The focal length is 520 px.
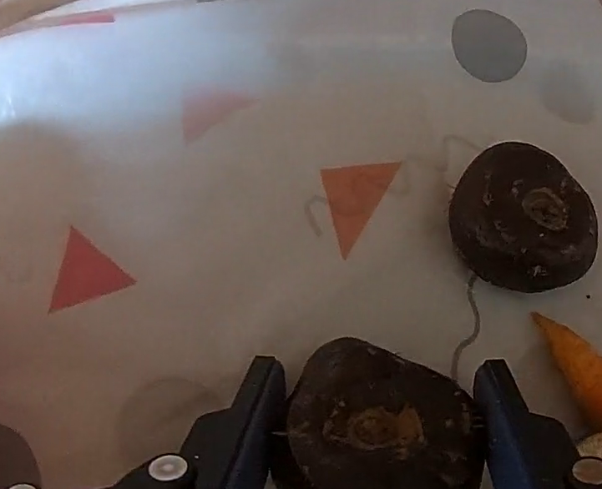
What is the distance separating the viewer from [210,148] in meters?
0.16

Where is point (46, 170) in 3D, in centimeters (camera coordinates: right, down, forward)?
(-8.5, -2.3, 15.4)

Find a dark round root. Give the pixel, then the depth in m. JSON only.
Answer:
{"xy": [382, 448], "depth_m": 0.096}

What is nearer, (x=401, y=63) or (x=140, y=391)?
(x=140, y=391)

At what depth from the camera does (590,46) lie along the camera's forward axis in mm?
176

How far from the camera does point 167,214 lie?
0.15 metres

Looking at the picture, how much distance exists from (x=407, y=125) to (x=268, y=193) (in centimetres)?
5.2

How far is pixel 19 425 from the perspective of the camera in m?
0.12

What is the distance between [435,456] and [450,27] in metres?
0.15

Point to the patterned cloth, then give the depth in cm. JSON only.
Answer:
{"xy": [215, 173], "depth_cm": 15.5}

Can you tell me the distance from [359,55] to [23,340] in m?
0.14

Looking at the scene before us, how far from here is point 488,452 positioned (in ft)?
0.32

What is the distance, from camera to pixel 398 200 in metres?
0.15

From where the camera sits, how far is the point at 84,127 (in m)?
0.16

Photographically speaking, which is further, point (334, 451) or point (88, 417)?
point (88, 417)

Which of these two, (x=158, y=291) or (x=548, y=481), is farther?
(x=158, y=291)

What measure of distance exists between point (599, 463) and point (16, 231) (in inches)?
6.41

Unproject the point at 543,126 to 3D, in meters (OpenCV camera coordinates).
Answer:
(0.086, -0.043, 0.167)

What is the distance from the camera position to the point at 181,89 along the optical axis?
166 millimetres
